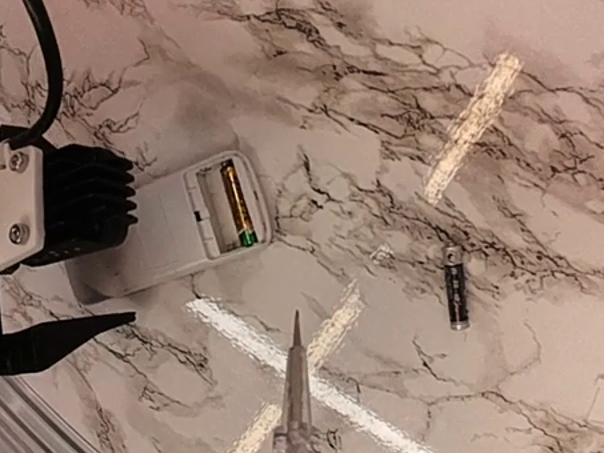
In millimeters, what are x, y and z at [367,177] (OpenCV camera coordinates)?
(33, -25, 231)

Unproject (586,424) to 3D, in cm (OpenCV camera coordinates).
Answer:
(16.1, 10.8, 20.7)

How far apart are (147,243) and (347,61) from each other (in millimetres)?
146

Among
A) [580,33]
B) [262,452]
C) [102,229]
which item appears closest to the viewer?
[102,229]

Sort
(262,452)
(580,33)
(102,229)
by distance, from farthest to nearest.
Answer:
1. (262,452)
2. (580,33)
3. (102,229)

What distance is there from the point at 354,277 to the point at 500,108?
0.12 m

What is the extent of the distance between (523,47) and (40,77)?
1.005 feet

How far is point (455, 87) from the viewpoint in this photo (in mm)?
218

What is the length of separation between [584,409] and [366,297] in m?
0.14

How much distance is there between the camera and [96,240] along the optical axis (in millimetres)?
140

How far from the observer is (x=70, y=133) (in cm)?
27.2

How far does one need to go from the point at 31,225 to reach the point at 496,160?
20.5cm

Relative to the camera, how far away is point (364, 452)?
0.778 feet

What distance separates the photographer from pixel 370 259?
232 mm

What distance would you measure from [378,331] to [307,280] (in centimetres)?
4.6

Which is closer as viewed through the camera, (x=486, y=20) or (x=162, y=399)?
(x=486, y=20)

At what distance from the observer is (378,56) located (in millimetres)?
227

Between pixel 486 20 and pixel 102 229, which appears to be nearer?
pixel 102 229

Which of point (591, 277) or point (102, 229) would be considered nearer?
point (102, 229)

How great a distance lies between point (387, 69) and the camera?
0.741 ft

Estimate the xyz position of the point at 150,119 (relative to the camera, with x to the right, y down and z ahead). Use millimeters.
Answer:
(-89, -64, 258)

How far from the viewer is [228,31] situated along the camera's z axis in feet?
0.80

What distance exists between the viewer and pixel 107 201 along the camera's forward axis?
0.14 metres
